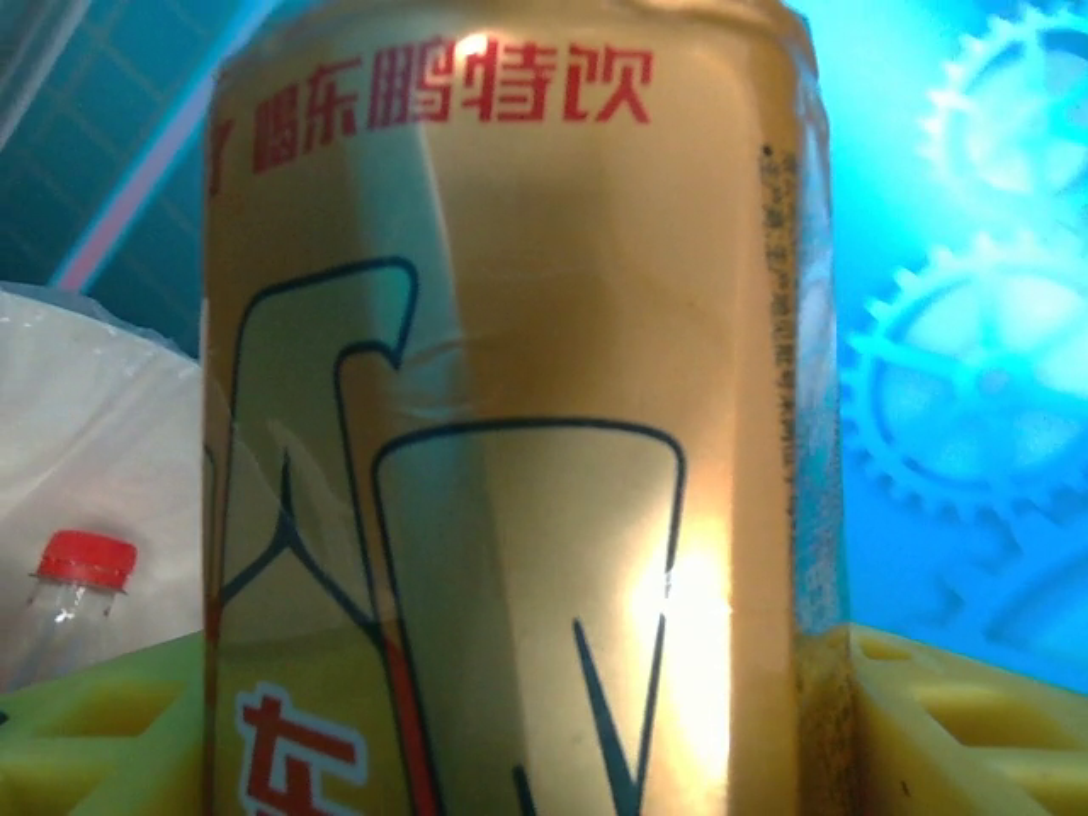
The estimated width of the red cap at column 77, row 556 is 1.9 cm.
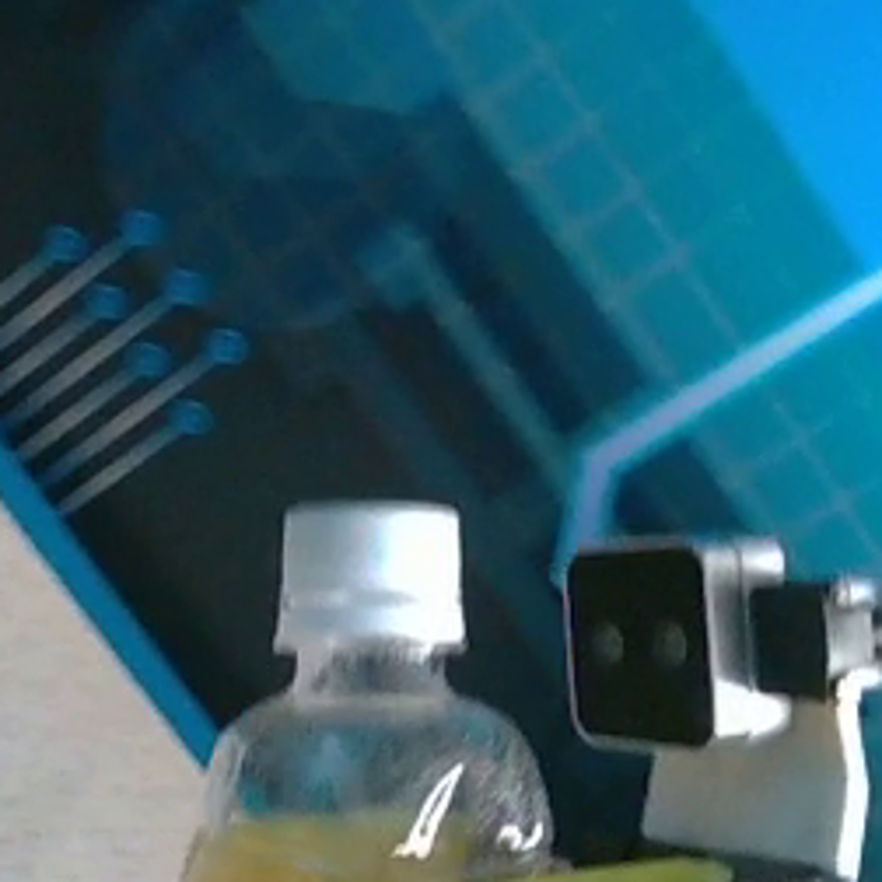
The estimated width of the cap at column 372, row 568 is 3.0 cm.
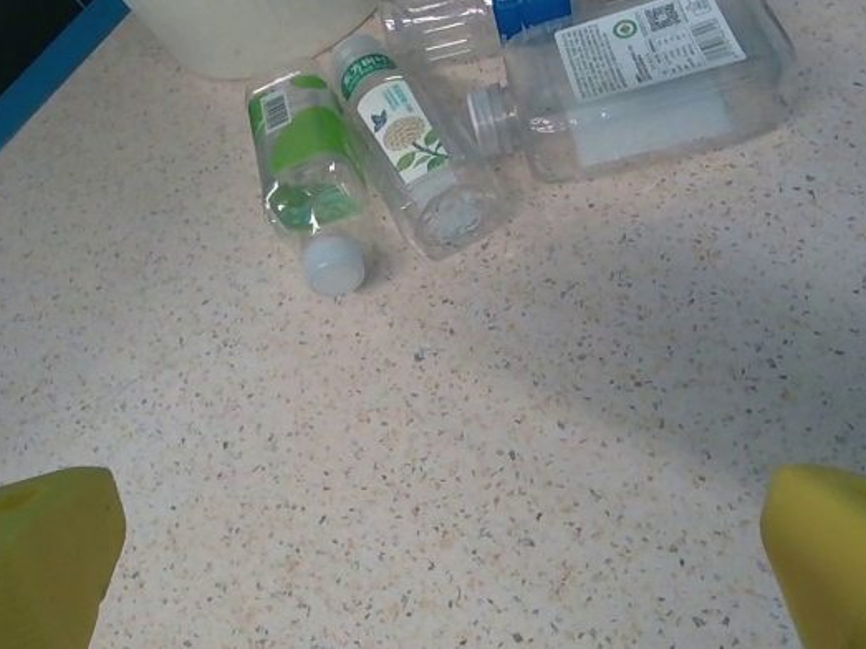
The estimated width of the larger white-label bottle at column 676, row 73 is 9.0 cm.
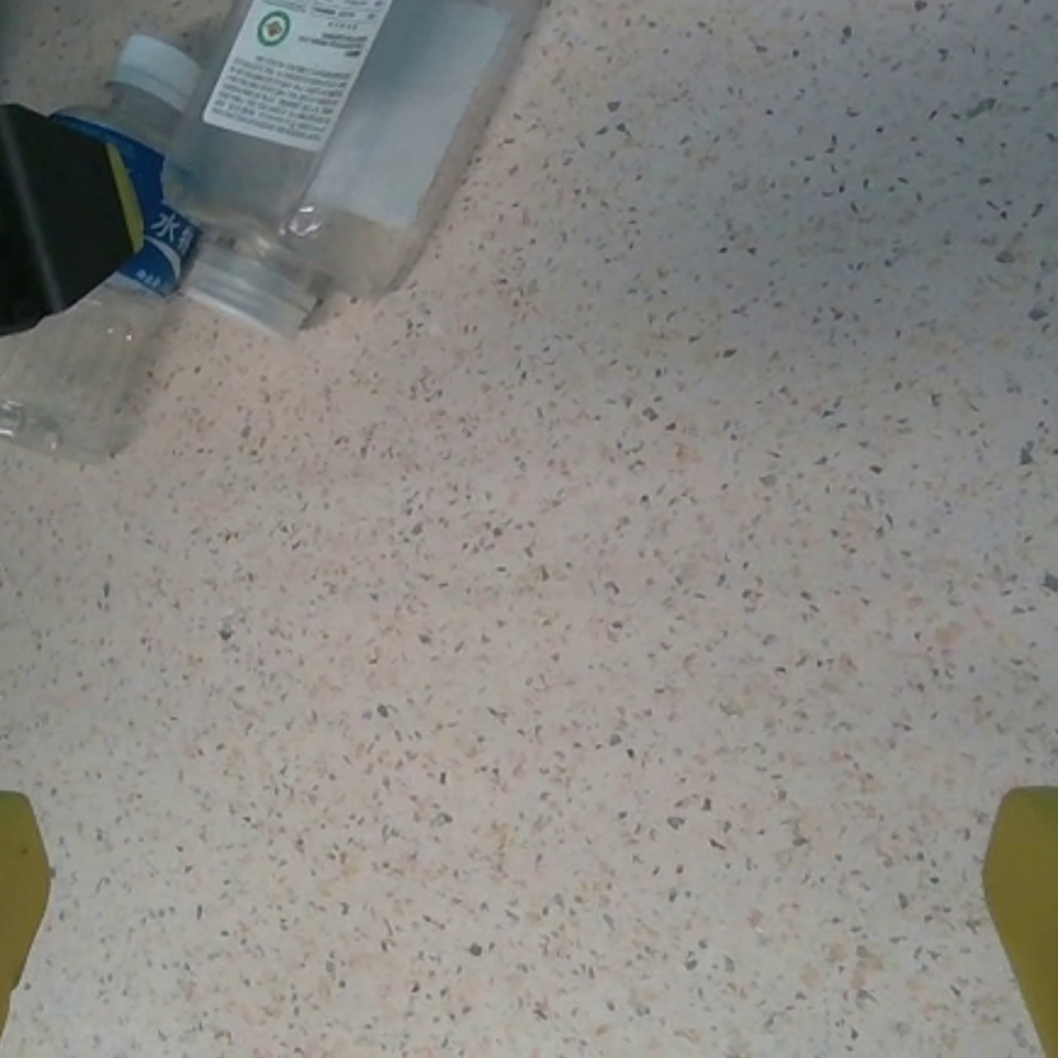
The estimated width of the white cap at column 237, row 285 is 2.1 cm.
